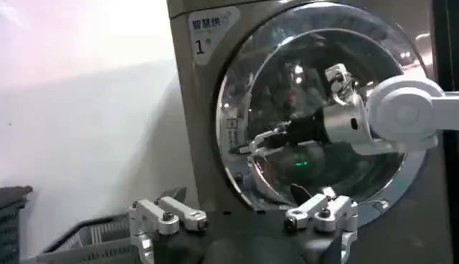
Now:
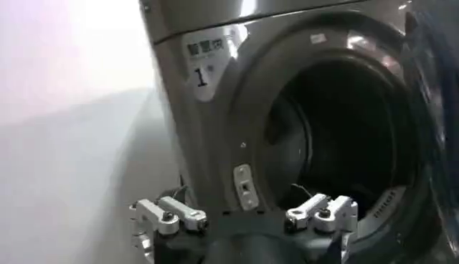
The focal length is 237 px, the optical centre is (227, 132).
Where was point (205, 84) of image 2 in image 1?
[203, 52]
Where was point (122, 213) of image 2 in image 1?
[151, 160]
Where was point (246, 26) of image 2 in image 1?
[239, 9]
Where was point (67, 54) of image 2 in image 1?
[121, 23]
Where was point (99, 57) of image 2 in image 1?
[146, 26]
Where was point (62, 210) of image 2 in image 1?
[107, 150]
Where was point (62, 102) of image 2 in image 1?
[115, 63]
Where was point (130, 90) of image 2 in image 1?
[169, 58]
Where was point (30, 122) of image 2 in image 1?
[90, 76]
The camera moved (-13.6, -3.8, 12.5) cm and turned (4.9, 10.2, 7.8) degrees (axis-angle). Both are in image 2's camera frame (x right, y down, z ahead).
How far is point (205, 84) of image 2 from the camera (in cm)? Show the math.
Same point in image 1: (203, 52)
Lens distortion: small
Corrected for the turn = (203, 52) rotated by (-4.9, -10.2, -7.8) degrees = (151, 78)
Disparity in x = 151 - 205 = -54 px
Pixels from centre = 151 - 227 = -76 px
Depth = (focal length · move right - pixels from centre · move ahead) / disparity = (237 · (-13.6) - (-76) · 12.5) / (-54) = (-3223.2 - (-950)) / (-54) = -2273.2 / (-54) = 42.1 cm
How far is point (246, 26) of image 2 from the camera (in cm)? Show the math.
Same point in image 1: (239, 9)
Lens distortion: small
Corrected for the turn = (239, 9) rotated by (-4.9, -10.2, -7.8) degrees = (182, 35)
Disparity in x = 182 - 246 = -64 px
Pixels from centre = 182 - 227 = -45 px
Depth = (focal length · move right - pixels from centre · move ahead) / disparity = (237 · (-13.6) - (-45) · 12.5) / (-64) = (-3223.2 - (-562.5)) / (-64) = -2660.7 / (-64) = 41.6 cm
